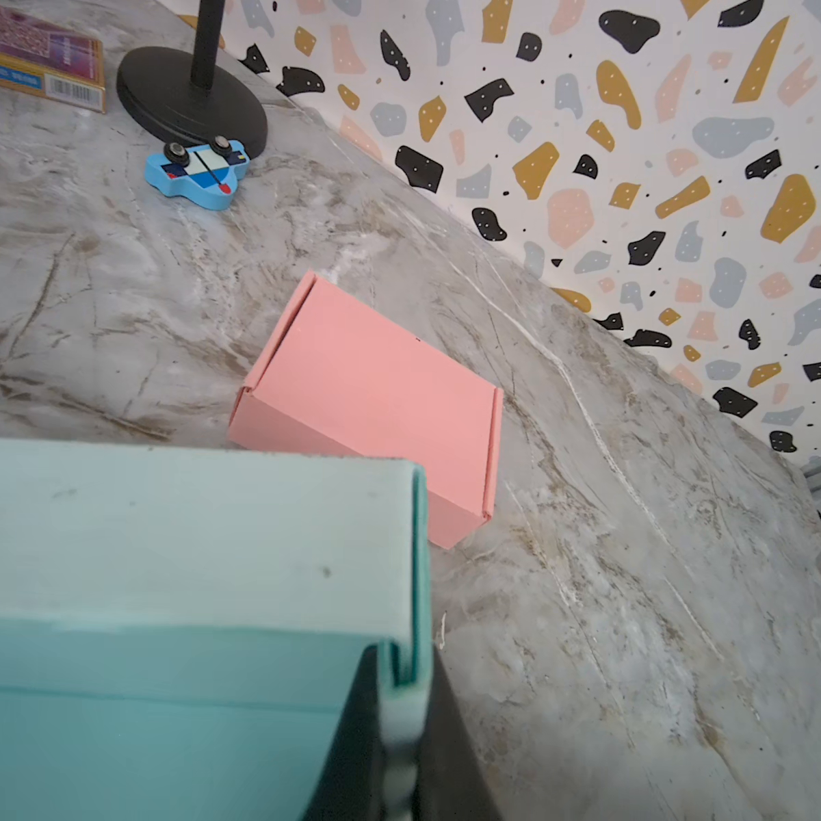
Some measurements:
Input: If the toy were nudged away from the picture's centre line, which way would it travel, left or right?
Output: left
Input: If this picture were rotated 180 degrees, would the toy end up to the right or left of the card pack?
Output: left
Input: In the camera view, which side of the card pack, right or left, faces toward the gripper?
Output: right
